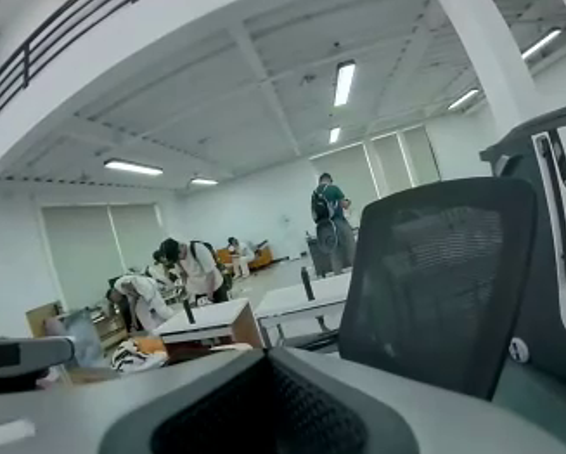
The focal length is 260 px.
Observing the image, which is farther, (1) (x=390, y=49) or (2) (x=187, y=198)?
(2) (x=187, y=198)

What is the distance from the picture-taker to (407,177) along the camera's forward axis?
4.693m

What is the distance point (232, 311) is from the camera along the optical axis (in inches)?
68.24

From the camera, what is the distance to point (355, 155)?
15.872 feet

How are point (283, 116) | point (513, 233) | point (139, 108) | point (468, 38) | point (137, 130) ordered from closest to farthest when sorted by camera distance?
point (513, 233) → point (468, 38) → point (139, 108) → point (137, 130) → point (283, 116)

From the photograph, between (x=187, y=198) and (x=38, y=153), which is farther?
(x=187, y=198)

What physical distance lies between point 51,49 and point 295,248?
465.4cm

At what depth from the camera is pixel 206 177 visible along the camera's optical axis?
4.871 meters

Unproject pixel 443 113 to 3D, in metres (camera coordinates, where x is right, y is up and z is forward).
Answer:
(3.084, 2.139, 4.361)

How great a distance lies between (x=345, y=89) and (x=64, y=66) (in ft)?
9.730

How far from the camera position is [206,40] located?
189.4 centimetres

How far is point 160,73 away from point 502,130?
2773 mm

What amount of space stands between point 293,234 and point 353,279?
4.287 metres

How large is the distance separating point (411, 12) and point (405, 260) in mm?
3017

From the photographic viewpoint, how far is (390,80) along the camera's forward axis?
3.639 meters

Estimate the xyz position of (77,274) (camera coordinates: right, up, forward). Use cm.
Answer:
(-350.8, -83.4, 373.4)

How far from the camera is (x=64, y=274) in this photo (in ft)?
11.536

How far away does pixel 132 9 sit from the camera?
1.424 metres

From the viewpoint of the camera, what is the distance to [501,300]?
23.8 cm

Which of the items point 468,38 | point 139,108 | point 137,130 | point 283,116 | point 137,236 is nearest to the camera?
point 468,38

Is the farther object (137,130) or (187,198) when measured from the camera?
(187,198)

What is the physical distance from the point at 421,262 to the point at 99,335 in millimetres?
4438

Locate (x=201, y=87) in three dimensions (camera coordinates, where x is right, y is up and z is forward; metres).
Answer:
(-0.874, 1.519, 2.571)
